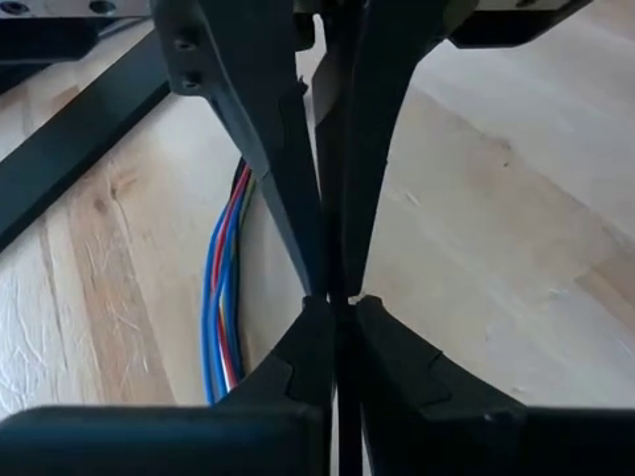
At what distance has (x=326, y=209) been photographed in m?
0.114

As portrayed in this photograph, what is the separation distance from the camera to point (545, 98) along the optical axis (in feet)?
0.676

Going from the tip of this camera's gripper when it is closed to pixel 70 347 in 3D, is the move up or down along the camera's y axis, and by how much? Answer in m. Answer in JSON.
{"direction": "down", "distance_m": 0.032}

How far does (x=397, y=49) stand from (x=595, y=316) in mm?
113

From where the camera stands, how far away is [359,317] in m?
0.090

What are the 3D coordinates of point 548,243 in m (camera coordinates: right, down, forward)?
(0.087, 0.002, 0.165)

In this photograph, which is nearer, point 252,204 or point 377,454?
point 377,454

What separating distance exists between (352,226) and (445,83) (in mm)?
157

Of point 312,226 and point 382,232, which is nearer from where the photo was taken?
point 312,226

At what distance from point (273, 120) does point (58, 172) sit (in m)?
0.223

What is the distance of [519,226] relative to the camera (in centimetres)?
17.3

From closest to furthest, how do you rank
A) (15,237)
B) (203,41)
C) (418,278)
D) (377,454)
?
(377,454) → (203,41) → (418,278) → (15,237)

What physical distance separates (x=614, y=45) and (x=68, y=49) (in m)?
0.239

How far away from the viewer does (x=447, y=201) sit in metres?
0.188

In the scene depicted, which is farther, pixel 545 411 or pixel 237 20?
pixel 237 20

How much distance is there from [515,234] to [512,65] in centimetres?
10.5

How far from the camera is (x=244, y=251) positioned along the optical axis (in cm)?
20.1

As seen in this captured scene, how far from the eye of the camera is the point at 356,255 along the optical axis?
0.108m

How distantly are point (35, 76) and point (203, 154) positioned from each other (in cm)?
24.6

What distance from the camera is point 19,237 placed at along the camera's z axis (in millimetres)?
251

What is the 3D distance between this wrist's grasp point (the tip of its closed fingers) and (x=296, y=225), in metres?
0.026

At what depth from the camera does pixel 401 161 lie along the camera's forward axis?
0.678 ft

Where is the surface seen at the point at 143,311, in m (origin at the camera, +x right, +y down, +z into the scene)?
(-0.082, 0.034, 0.196)

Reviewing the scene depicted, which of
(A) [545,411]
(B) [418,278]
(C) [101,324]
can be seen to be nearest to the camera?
(A) [545,411]

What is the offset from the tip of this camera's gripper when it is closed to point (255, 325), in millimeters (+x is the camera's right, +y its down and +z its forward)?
(-31, 17, 68)

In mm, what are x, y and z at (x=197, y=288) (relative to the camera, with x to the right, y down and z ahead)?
(-56, 24, 196)

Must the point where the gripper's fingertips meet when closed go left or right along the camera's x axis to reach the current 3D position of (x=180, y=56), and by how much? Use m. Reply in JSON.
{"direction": "left", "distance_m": 0.039}
